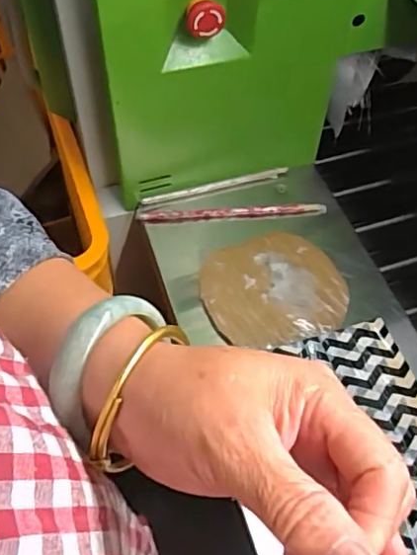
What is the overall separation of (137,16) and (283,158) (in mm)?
325

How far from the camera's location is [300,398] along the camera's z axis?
204 millimetres

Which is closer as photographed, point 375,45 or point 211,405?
point 211,405

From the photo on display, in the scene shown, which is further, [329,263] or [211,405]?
[329,263]

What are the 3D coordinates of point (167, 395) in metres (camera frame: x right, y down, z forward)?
(-0.014, 0.041, 0.208)

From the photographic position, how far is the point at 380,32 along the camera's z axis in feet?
1.944

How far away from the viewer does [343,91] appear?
0.665 meters

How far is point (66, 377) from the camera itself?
0.243m

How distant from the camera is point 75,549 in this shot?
20.5 cm

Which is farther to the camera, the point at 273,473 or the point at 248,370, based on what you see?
the point at 248,370

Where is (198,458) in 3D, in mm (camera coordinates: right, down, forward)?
(-3, 59, 195)

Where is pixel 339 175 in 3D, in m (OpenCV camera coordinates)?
(0.182, -0.143, 0.779)

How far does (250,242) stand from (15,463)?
0.491m

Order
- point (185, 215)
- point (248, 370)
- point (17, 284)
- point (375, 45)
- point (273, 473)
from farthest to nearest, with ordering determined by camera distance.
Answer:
point (185, 215), point (375, 45), point (17, 284), point (248, 370), point (273, 473)

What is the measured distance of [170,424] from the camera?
202mm

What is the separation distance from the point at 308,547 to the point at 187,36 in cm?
49.8

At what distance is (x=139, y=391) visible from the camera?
218 mm

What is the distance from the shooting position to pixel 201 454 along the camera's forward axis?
19.4 cm

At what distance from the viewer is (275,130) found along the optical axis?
0.765 metres

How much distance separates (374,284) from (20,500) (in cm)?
50.9

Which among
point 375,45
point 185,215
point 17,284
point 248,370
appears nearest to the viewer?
point 248,370

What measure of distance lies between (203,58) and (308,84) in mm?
179

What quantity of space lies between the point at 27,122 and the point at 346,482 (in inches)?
43.87
